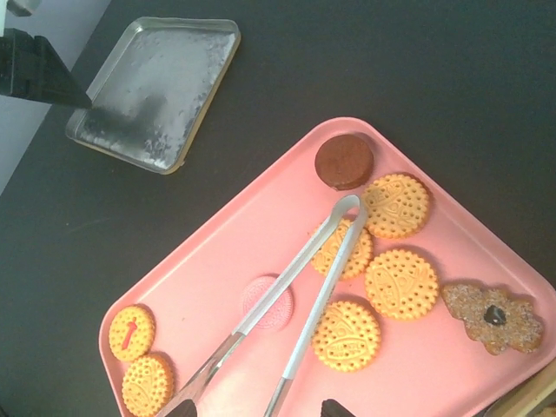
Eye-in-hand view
**To slip past the pink tray at (433, 375) without contact, should the gripper travel along the left or right part of the frame?**
left

**If the pink cookie at (275, 319) were stacked directly on top of the brown flower-shaped cookie at (503, 325), which way would the pink cookie at (275, 319) have to shift sideways in the image: right or left?**
right

**If the brown flower-shaped cookie at (503, 325) were shoved straight toward the pink cookie at (275, 319), which way would it slide in the camera's view, left or right?**
left

**If you covered the half of the photo that doesn't show the part of the pink tray at (433, 375), which half would stay visible, left or right?**
right

